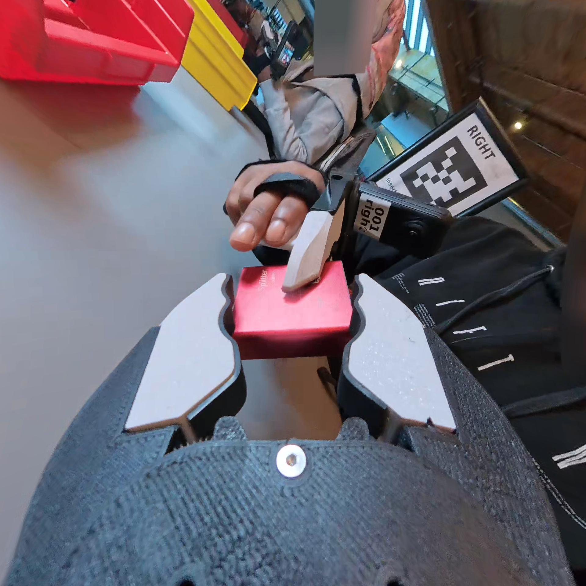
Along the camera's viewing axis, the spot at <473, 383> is 7 cm out.
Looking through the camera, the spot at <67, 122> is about 20 cm away.
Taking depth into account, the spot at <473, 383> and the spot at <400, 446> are 3 cm apart.
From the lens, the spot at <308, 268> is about 13 cm away.
